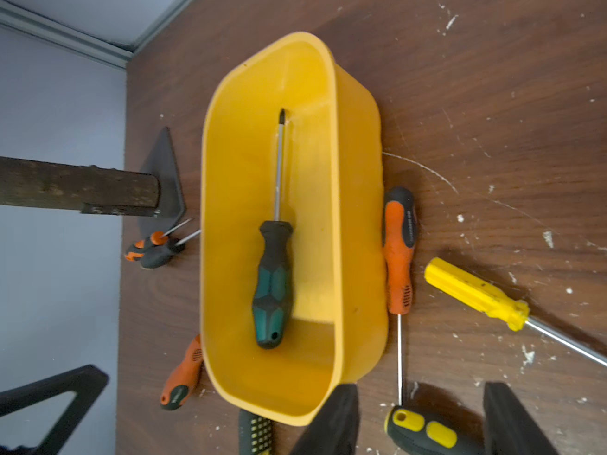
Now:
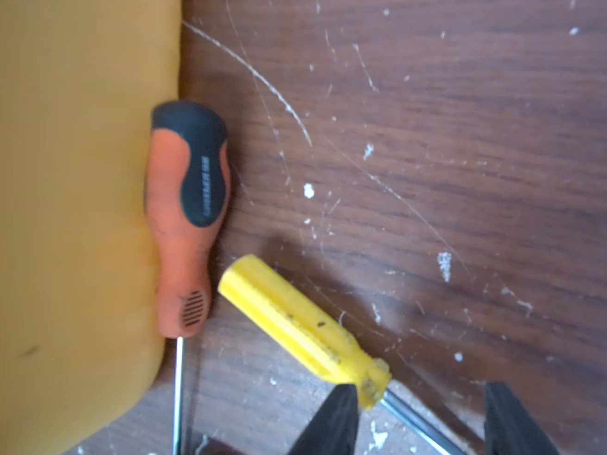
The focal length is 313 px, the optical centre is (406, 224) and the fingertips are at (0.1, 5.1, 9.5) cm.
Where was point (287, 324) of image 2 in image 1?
[465, 286]
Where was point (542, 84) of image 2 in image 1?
[582, 130]
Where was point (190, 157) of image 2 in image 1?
[404, 212]
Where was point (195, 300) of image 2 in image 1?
[407, 291]
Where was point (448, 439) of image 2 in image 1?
[574, 344]
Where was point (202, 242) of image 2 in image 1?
[409, 258]
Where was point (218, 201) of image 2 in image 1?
[414, 233]
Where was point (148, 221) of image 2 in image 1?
[385, 248]
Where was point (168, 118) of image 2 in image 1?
[393, 196]
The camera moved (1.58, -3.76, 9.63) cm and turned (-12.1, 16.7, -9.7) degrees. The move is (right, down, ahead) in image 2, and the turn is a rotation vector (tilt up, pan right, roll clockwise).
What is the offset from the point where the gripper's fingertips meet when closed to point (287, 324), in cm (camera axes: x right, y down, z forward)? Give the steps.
Same point in image 1: (465, 286)
Lens distortion: small
Without the rotation = (465, 286) rotated by (12.1, -16.7, 9.7) degrees = (367, 220)
Shift in y = 220 - 324 = -104 px
Pixels from centre = 220 - 224 = -4 px
Depth = (focal length × move down - pixels from centre × move ahead) / shift = (313 × (-3.76) - (-4) × 9.63) / (-104) = (-1176.88 - (-38.52)) / (-104) = -1138.36 / (-104) = 10.9 cm
Right of the camera ≈ -4.2 cm
Down from the camera ≈ 3.3 cm
From the fingertips = (right, down, depth) - fingertips = (-4.2, 3.3, 10.9) - (0.1, 5.1, 9.5) = (-4.3, -1.8, 1.4) cm
Would closing now pinch that exact spot? no
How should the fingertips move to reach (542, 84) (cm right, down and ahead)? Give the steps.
Same point in image 1: (582, 130)
Lens distortion: small, but non-square pixels can throw off triangulation
Estimated depth ≈ 9.9 cm
Right of the camera ≈ 4.3 cm
Down from the camera ≈ -4.1 cm
From the fingertips = (right, down, depth) - fingertips = (4.3, -4.1, 9.9) - (0.1, 5.1, 9.5) = (4.2, -9.2, 0.4) cm
Would closing now pinch that exact spot? no
